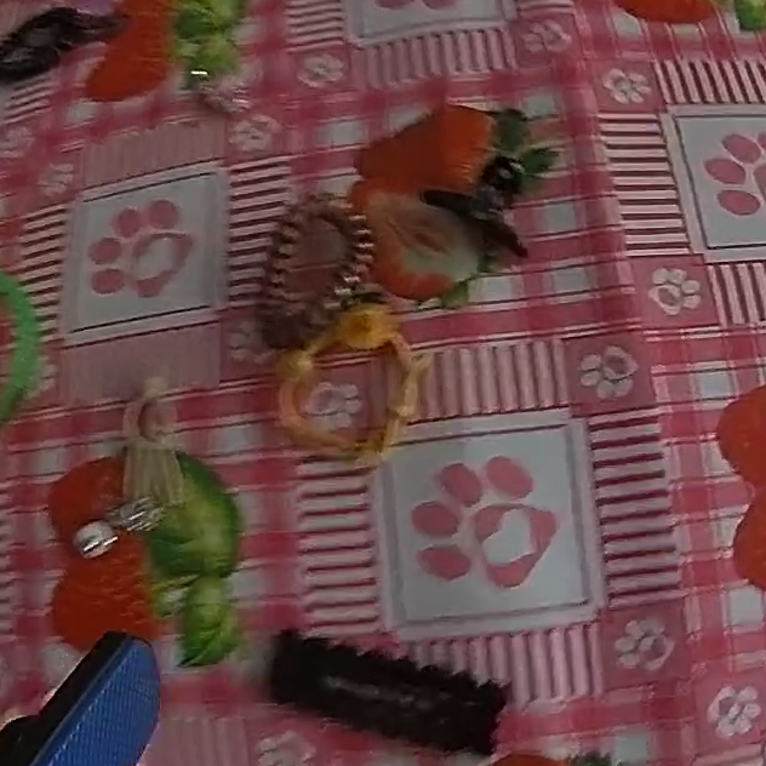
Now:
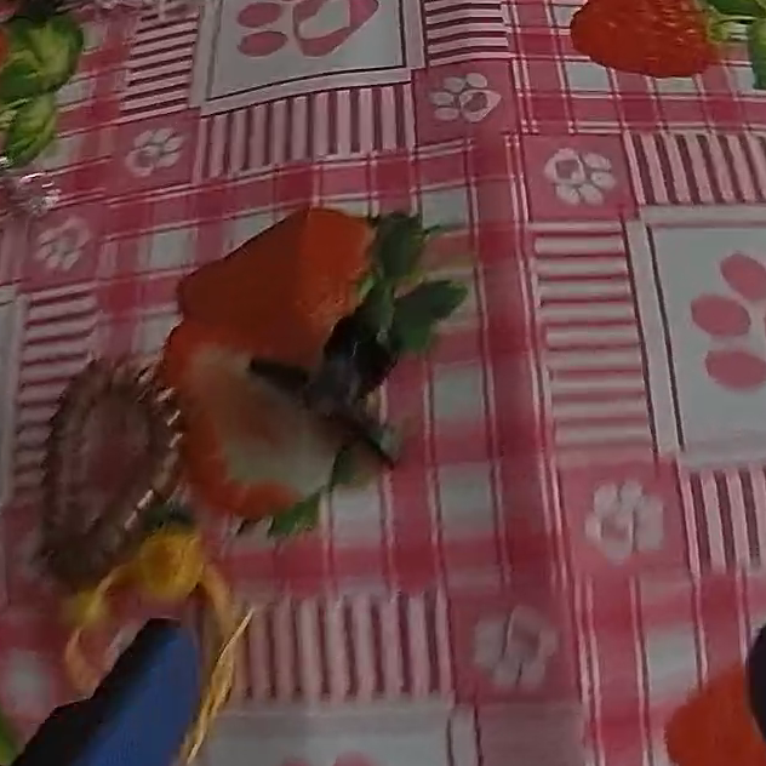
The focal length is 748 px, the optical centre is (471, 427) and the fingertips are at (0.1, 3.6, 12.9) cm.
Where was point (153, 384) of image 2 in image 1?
[348, 212]
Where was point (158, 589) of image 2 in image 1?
[357, 345]
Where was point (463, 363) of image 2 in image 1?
[561, 197]
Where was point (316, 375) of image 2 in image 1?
[475, 196]
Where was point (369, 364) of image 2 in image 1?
[506, 192]
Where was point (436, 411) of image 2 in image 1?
[546, 226]
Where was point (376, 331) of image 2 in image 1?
[514, 168]
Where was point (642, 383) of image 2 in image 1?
[678, 209]
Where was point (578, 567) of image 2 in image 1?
[648, 320]
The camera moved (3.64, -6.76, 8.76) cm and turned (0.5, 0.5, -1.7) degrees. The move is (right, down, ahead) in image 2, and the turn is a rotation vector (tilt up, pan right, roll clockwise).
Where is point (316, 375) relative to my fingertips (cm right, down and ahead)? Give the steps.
In image 1: (475, 196)
Lens distortion: small
With the camera's turn undone = (475, 196) rotated by (-0.5, -0.5, 1.7) degrees = (475, 203)
Shift in y = 203 - 375 = -172 px
Pixels from centre = 203 - 427 = -224 px
Depth = (focal length · move down - pixels from centre · move ahead) / shift = (748 · (-6.76) - (-224) · 8.76) / (-172) = (-5056.48 - (-1962.24)) / (-172) = -3094.24 / (-172) = 18.0 cm
Right of the camera = (x - centre x) · depth / focal length = (316 - 471) · 18.0 / 748 = -3.7 cm
Down from the camera = (y - centre y) · depth / focal length = (375 - 427) · 18.0 / 748 = -1.3 cm
Offset = (right, down, depth) - fingertips = (-3.7, -1.3, 18.0) - (0.1, 3.6, 12.9) = (-3.8, -4.9, 5.1) cm
Between the fingers? no
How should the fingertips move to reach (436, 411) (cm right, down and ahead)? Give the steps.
In image 1: (546, 226)
Lens distortion: small
With the camera's turn undone = (546, 226) rotated by (-0.5, -0.5, 1.7) degrees = (545, 235)
Shift in y = 235 - 411 = -176 px
Pixels from centre = 235 - 427 = -192 px
Depth = (focal length · move down - pixels from centre · move ahead) / shift = (748 · (-6.76) - (-192) · 8.76) / (-176) = (-5056.48 - (-1681.92)) / (-176) = -3374.56 / (-176) = 19.2 cm
Right of the camera = (x - centre x) · depth / focal length = (436 - 471) · 19.2 / 748 = -0.9 cm
Down from the camera = (y - centre y) · depth / focal length = (411 - 427) · 19.2 / 748 = -0.4 cm
Offset = (right, down, depth) - fingertips = (-0.9, -0.4, 19.2) - (0.1, 3.6, 12.9) = (-1.0, -4.0, 6.3) cm
Between the fingers? no
